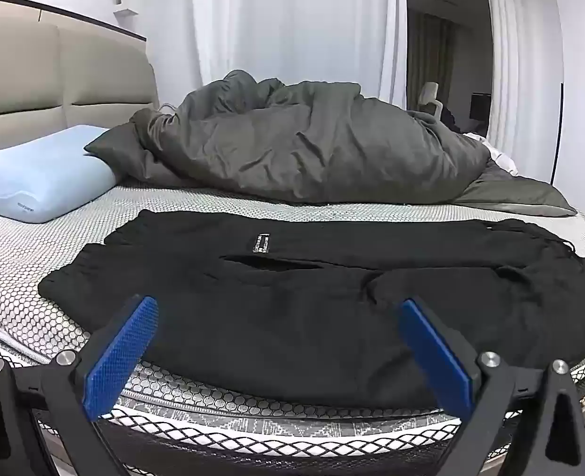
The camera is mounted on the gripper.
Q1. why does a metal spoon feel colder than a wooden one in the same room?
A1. metal conducts heat away from your hand faster than wood does.

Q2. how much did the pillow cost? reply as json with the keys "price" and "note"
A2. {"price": null, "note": "can't tell the price from a photo"}

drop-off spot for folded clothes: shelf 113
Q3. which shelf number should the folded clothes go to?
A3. shelf 113

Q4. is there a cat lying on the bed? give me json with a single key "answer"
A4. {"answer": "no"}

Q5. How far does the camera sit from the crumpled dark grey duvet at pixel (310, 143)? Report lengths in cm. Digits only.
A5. 72.1

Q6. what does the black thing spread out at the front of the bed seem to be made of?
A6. some kind of fabric

